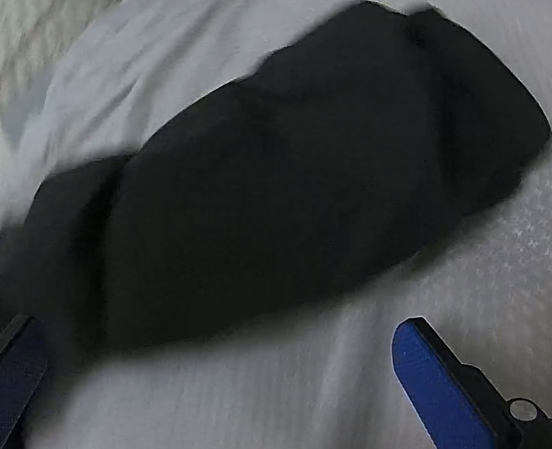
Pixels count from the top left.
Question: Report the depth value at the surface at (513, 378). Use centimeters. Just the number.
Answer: 10.5

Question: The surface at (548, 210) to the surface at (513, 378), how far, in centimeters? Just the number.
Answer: 5.7

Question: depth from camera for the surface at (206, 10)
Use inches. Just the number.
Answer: 15.9

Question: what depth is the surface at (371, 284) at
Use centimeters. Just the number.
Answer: 15.2

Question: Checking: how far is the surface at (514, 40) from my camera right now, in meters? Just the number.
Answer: 0.160

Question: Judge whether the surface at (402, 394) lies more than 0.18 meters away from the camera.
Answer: no

